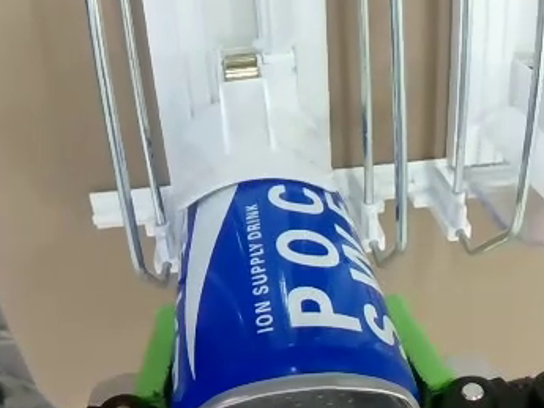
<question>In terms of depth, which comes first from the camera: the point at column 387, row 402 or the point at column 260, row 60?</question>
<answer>the point at column 387, row 402</answer>
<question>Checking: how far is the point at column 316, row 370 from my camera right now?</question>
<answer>9.6 cm</answer>
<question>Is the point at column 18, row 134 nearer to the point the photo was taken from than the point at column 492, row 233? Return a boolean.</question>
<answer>true</answer>
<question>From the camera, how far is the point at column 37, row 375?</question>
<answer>28.5 cm</answer>
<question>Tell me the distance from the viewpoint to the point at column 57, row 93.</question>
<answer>20.9 cm</answer>
